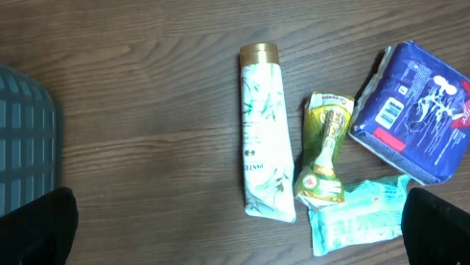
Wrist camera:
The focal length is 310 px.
Slicing the image top to bottom at a point between the purple packet near [422, 107] and the gold cap near [258, 54], would the gold cap near [258, 54] be in the left or right half?

Left.

If you stood behind the lens, would the pantene tube near [267, 151] be on your right compared to the purple packet near [422, 107]?

No.

